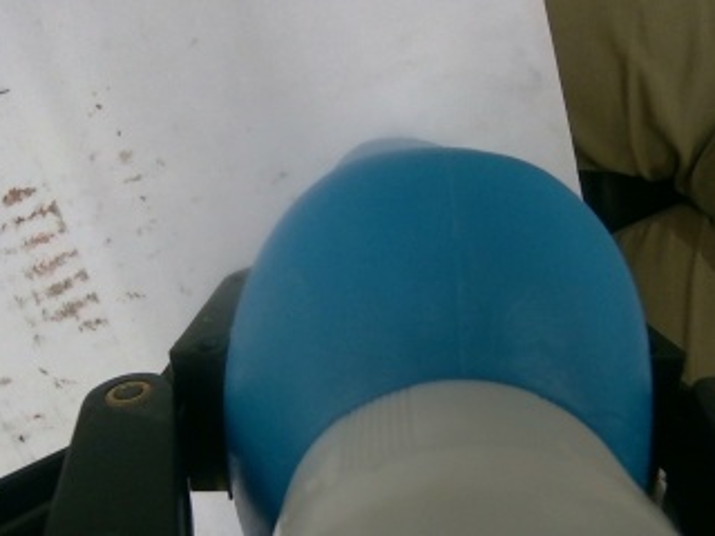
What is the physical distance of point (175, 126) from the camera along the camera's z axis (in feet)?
0.672

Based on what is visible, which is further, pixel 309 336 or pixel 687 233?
pixel 687 233

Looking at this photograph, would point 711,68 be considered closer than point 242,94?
No

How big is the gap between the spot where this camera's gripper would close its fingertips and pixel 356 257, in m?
0.042

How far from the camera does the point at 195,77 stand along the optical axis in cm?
20.0

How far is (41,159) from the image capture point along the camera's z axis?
20.9 cm

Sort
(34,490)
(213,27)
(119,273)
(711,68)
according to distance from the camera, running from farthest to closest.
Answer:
1. (711,68)
2. (119,273)
3. (213,27)
4. (34,490)

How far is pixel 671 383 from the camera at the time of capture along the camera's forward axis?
0.264 ft

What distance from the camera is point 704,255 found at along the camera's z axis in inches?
13.88

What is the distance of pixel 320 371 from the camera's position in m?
0.070

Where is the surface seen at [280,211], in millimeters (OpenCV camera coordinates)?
(-34, -25, 212)

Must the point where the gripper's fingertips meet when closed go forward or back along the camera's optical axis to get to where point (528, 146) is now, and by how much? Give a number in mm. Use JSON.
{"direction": "forward", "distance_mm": 90}

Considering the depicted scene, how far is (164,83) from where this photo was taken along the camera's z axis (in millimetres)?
201

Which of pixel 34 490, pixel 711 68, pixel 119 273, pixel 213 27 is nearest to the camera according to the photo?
pixel 34 490

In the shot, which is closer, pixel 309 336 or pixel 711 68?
pixel 309 336

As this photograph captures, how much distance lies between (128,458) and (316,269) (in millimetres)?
36

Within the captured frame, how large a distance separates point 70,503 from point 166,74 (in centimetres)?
18.7

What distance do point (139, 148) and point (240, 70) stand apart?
55mm

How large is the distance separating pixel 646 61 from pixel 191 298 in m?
0.312

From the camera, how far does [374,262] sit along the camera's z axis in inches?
2.87

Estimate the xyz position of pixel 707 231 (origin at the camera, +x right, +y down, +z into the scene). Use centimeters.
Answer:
(25.9, -2.7, 35.8)

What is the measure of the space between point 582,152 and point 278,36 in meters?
0.272

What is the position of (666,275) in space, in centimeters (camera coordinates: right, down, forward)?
(23.4, 0.6, 36.6)

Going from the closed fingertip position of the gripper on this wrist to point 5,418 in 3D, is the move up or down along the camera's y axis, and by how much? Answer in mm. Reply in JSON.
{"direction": "down", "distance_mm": 68}

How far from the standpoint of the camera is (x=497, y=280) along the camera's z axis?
2.83 inches

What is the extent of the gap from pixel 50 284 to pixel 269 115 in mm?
129

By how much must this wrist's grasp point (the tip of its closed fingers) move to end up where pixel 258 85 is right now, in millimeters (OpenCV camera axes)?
(-50, -83, 87)
